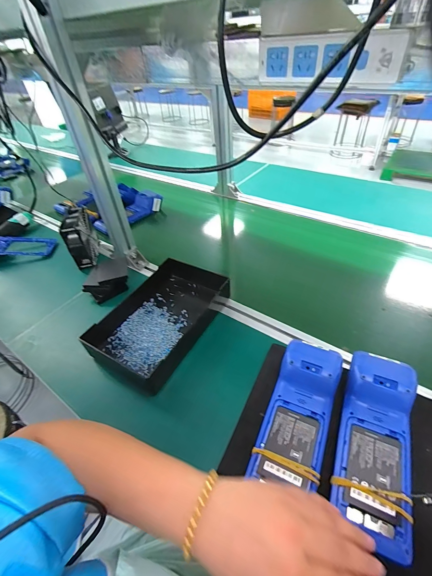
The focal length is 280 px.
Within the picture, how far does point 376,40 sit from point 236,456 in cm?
54.4

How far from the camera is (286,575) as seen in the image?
0.719 ft

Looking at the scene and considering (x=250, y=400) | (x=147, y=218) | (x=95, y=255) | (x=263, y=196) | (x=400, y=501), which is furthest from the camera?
(x=263, y=196)

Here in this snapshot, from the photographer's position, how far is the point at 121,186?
97.1cm

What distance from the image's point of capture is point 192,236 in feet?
3.500

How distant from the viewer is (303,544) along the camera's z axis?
0.230m

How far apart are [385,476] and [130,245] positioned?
0.633m

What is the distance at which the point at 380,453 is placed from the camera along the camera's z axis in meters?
0.342

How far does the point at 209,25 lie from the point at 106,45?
0.717 feet

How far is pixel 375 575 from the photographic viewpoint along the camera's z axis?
0.243 metres

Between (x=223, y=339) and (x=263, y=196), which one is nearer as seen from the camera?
(x=223, y=339)

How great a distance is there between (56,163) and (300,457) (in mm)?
2265

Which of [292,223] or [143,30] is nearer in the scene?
[143,30]

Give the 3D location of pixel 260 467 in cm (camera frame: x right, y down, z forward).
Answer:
(5.5, 21.8, 34.2)

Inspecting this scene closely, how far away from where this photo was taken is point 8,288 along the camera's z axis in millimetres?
721

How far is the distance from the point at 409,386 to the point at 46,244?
2.917 feet

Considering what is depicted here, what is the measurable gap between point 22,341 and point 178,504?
0.448 m

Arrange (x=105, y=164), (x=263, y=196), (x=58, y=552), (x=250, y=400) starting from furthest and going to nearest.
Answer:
1. (x=263, y=196)
2. (x=105, y=164)
3. (x=250, y=400)
4. (x=58, y=552)

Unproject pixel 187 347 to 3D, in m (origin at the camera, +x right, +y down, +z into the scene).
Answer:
(-0.051, 0.106, 0.502)

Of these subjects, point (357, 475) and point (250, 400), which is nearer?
point (357, 475)

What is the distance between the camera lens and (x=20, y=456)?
0.910ft

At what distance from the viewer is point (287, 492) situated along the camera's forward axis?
26.9 centimetres

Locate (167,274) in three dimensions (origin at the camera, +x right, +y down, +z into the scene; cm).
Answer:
(-10.9, -3.0, 63.0)
